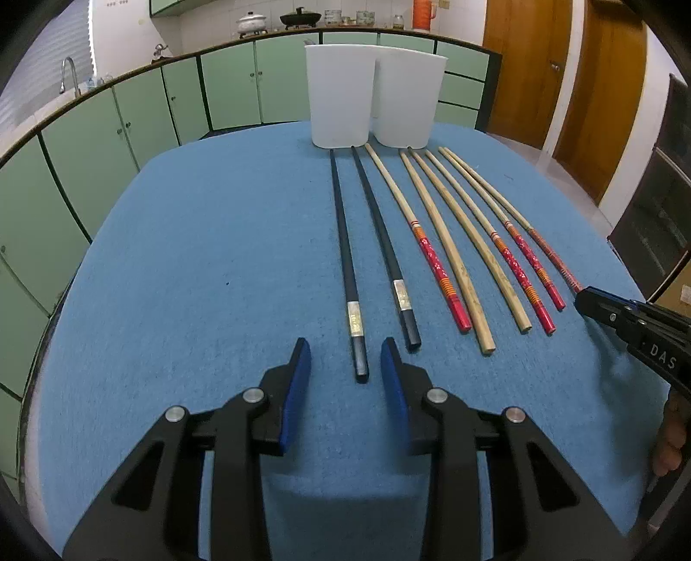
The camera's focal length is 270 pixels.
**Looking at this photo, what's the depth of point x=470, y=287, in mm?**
145 mm

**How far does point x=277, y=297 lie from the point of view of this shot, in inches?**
5.7 in

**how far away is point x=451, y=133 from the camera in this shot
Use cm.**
33.9 cm

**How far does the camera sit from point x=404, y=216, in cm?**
19.4 cm

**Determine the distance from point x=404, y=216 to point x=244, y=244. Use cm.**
11.9 cm

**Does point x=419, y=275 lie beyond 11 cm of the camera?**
Yes

